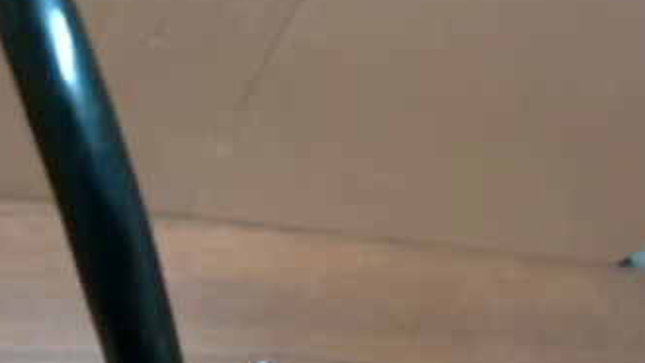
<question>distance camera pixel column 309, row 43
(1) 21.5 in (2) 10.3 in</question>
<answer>(1) 21.5 in</answer>
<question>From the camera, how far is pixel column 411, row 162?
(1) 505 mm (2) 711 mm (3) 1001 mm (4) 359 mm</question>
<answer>(2) 711 mm</answer>
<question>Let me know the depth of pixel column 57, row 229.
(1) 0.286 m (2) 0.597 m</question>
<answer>(2) 0.597 m</answer>
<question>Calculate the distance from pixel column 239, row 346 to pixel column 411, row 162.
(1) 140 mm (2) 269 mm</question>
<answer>(2) 269 mm</answer>
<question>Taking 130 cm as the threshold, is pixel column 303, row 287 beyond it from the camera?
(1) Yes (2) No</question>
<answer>(2) No</answer>
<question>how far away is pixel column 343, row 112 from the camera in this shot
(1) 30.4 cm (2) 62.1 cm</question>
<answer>(2) 62.1 cm</answer>
